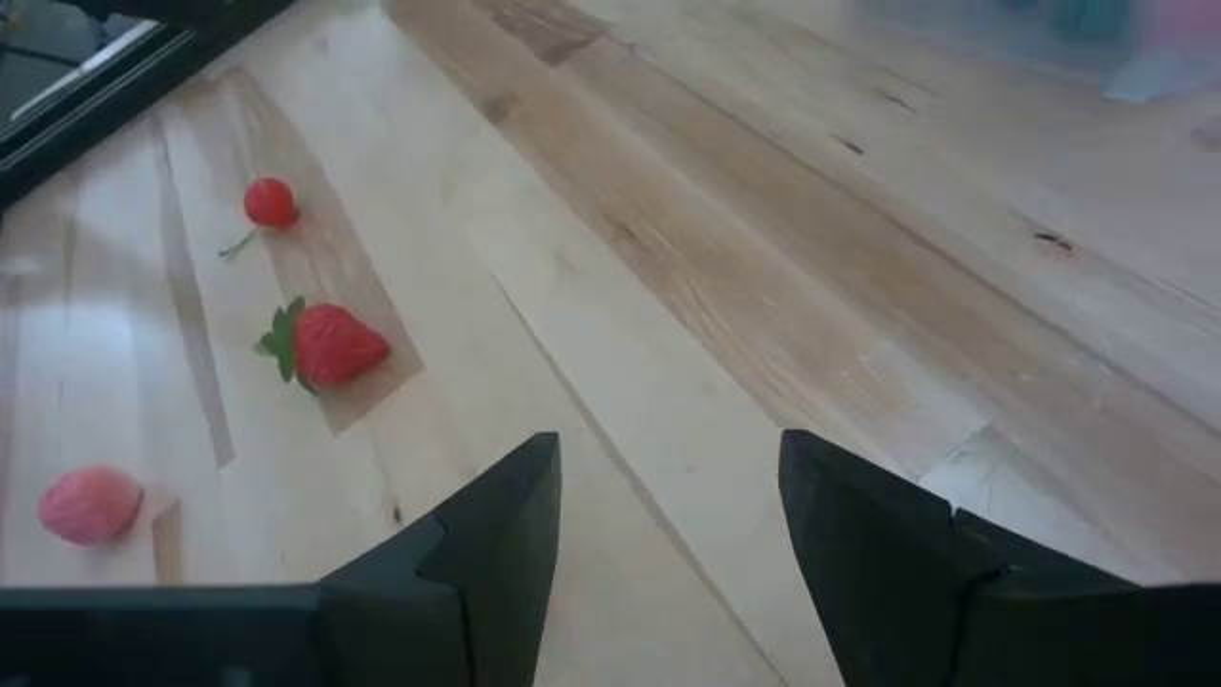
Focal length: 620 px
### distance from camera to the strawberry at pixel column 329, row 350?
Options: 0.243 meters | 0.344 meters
0.243 meters

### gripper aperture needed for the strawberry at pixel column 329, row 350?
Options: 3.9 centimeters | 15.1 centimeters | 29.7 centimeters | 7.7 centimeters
3.9 centimeters

